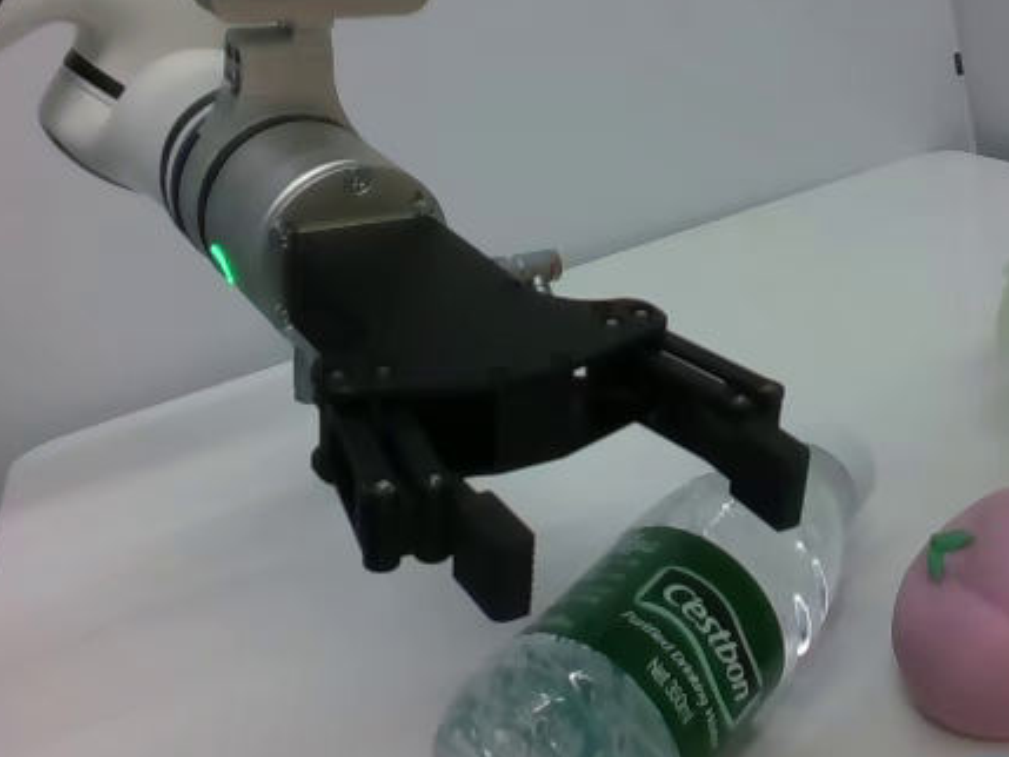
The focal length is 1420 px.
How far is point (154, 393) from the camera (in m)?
0.844
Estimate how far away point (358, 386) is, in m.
0.300
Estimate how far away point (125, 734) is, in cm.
47.5
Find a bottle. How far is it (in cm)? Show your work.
Position in the image: (575, 748)
Opposite edges: (579, 584), (754, 715)
Apparent span = sqrt((754 - 579)^2 + (715 - 584)^2) = 219 px
Actual span ≈ 5.5 cm
Distance from the camera = focal length * actual span / apparent span = 1420 * 5.5 / 219 = 35.7 cm
